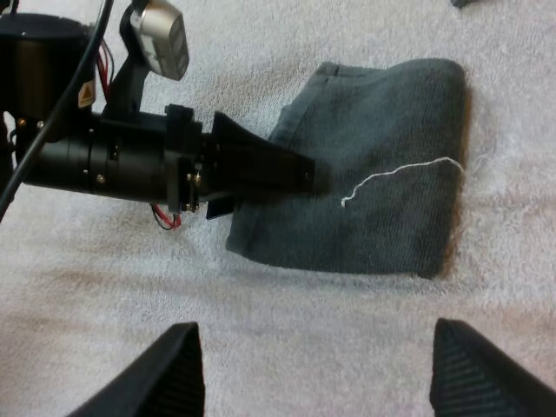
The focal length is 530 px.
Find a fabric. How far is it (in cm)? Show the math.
Position in the image: (363, 122)
Edge pixels: (338, 272), (353, 67)
Span in the image = √((353 - 338)² + (272 - 67)²) = 206 px
Actual span ≈ 15.4 cm
Depth = focal length · actual span / span in the image = 530 · 15.4 / 206 = 39.6 cm
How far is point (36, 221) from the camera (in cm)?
59.8
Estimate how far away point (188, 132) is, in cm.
30.3
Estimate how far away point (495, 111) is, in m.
0.335
